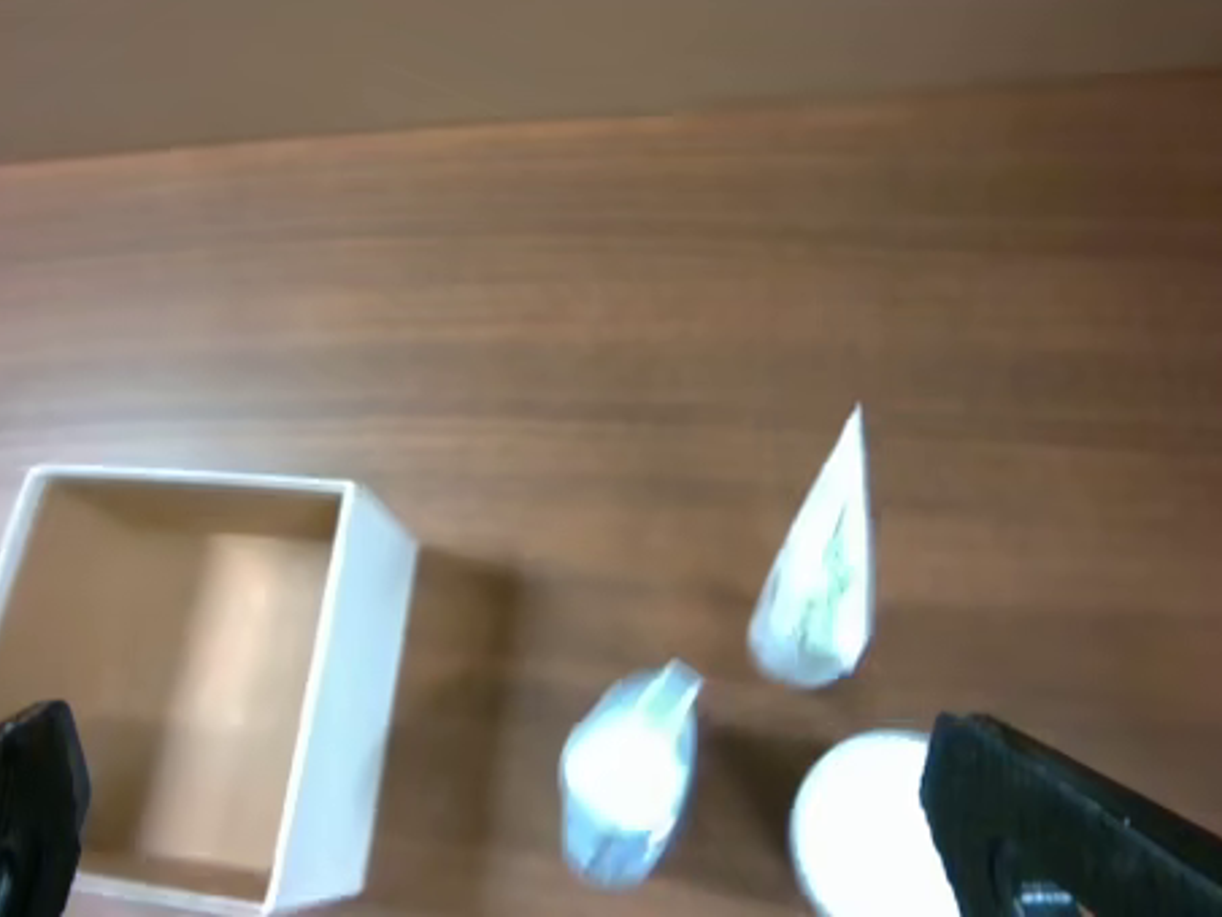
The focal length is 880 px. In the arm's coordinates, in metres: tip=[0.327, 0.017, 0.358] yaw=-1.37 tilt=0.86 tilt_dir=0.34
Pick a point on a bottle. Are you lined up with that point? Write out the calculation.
Bottle: pixel (623, 753)
Going straight down, the gripper lands at: (634, 795)
Offset right in the image ≈ -0.003 m
Offset up in the image ≈ 0.013 m
Image right, in the arm's axes = (cos(yaw), sin(yaw)) = (cos(-1.37), sin(-1.37)) = (0.199, -0.980)
Image up, in the arm's axes = (-sin(yaw), cos(yaw)) = (0.980, 0.199)
Move = offset right × image right + offset up × image up = -0.003 × (0.199, -0.980) + 0.013 × (0.980, 0.199) = (0.012, 0.006) m
Target = tip + move = (0.327, 0.017) + (0.012, 0.006) = (0.339, 0.023) m
Distance to move = √(0.012² + 0.006²) = 0.013 m
Lined up (within 0.02 m)? 0.013 < 0.02, so yes
